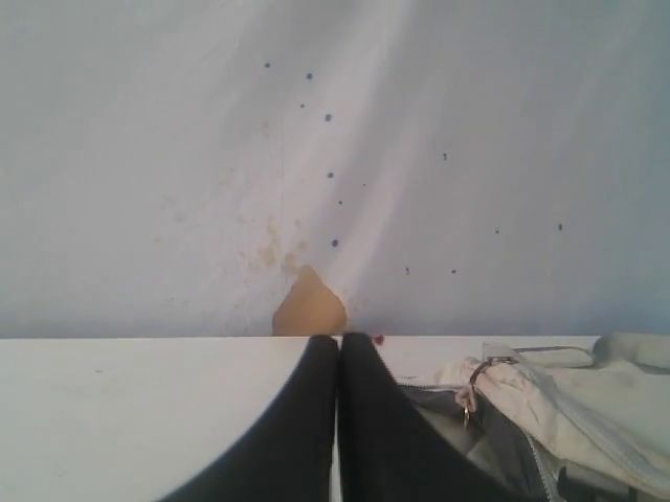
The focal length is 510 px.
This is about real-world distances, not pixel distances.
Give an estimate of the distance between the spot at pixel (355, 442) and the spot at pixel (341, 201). About 679 millimetres.
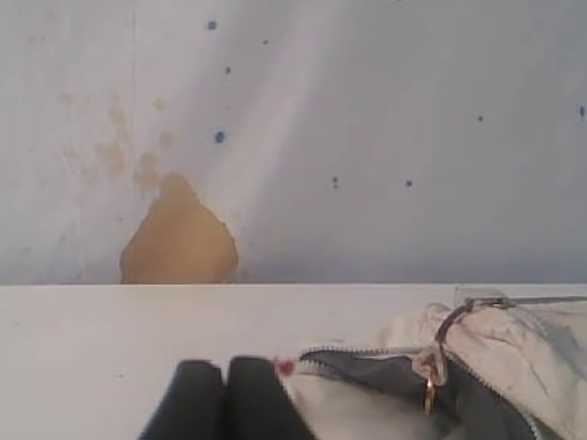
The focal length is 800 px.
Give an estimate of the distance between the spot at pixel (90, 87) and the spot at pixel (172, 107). About 77 millimetres.
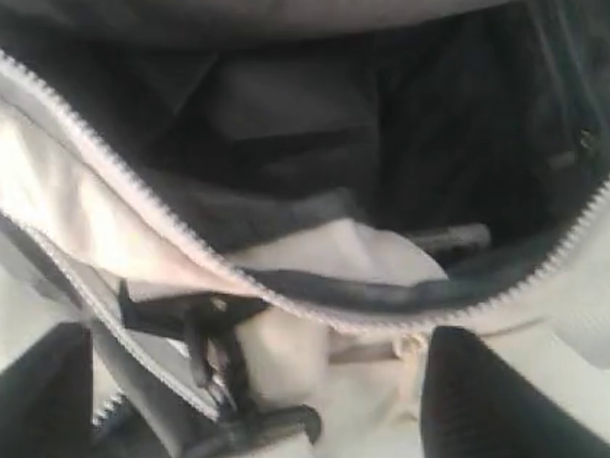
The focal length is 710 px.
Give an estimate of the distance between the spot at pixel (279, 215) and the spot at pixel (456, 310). About 57 millimetres.
